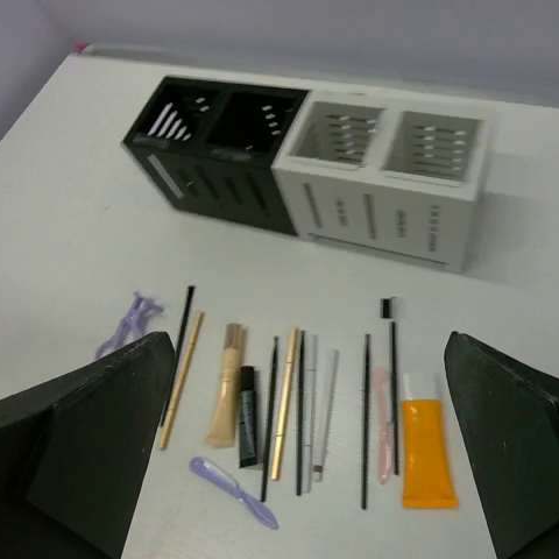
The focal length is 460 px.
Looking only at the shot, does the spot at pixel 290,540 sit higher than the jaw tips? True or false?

false

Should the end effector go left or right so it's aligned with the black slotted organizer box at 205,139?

left

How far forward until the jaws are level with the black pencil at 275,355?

about 17.4 centimetres

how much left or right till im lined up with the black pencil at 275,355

left: 3.3 centimetres

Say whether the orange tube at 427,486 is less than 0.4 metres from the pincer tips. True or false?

true

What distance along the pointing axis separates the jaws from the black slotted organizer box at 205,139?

about 33.6 centimetres

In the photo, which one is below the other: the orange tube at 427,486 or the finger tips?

the orange tube at 427,486

